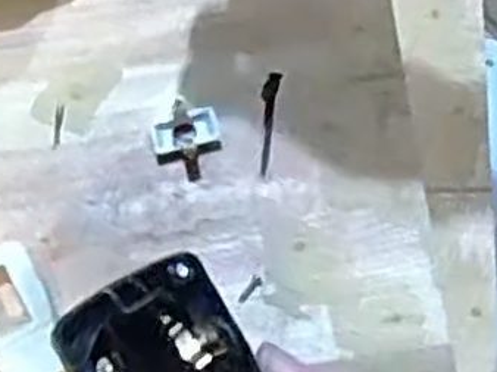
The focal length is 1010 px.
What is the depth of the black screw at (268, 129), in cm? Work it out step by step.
Edges: (275, 71), (259, 176)
Real size: about 4.9 cm
Size in the image = sqrt((275 - 259)^2 + (176 - 71)^2) = 106 px
Distance from the camera = focal length * real size / size in the image = 1010 * 4.9 / 106 = 46.7 cm
